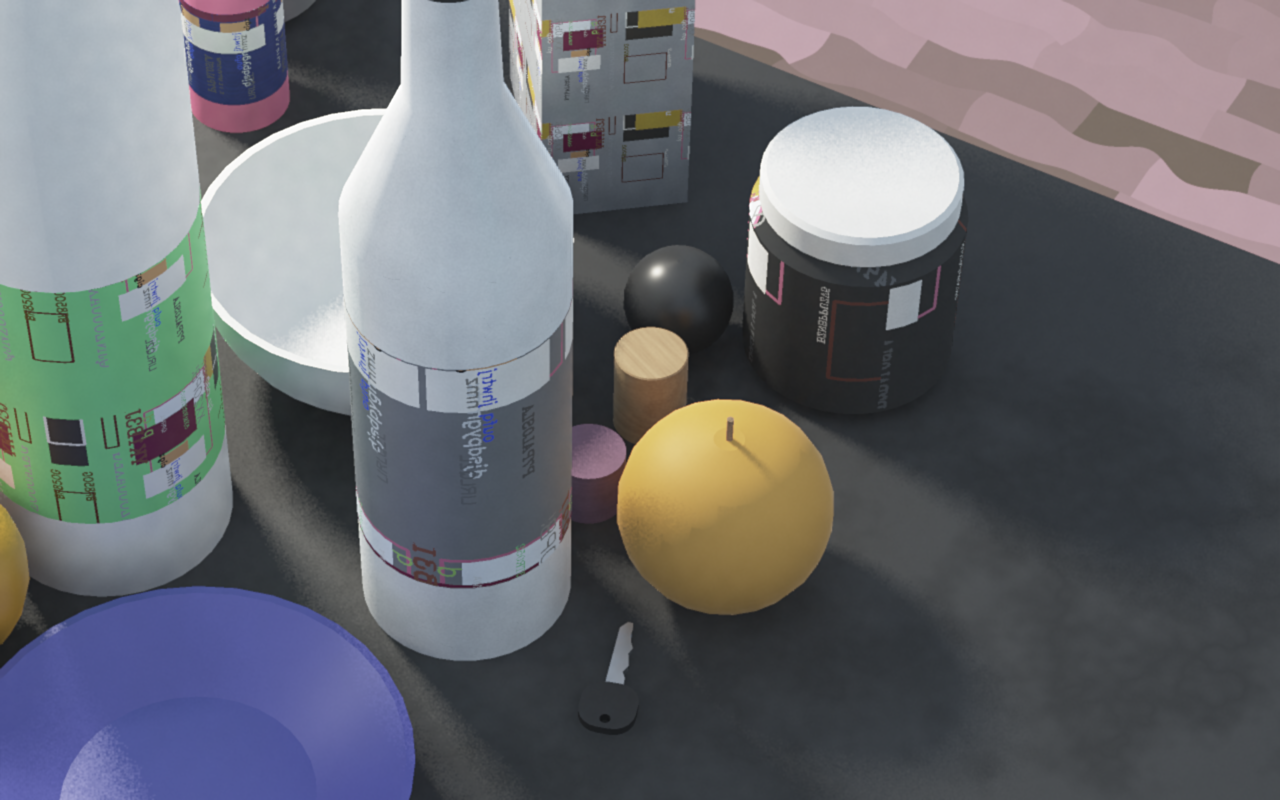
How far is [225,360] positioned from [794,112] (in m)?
0.271

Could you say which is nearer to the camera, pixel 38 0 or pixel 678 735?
pixel 38 0

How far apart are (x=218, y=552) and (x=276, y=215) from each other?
152 mm

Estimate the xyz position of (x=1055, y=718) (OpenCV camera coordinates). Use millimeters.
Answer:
(147, 113, 1146)

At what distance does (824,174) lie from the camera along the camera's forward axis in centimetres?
120.0

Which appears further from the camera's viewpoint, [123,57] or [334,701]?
[334,701]

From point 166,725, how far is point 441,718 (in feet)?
0.315

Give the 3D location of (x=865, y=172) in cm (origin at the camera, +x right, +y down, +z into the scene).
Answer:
(8.4, -8.4, 120.1)

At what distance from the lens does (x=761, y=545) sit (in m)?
1.129

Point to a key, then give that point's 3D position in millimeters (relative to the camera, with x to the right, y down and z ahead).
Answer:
(611,693), at (-10, 104, 1146)

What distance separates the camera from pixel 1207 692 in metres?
1.156

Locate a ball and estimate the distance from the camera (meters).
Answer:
[680,295], 1.235 meters

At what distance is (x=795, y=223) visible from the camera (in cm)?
118.4

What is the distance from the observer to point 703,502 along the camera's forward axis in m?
1.127

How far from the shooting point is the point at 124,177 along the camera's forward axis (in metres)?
1.038

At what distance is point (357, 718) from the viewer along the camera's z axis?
1121mm

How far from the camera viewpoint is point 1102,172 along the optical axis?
260.5 cm

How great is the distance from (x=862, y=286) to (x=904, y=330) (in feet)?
0.104

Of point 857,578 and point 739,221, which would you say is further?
point 739,221
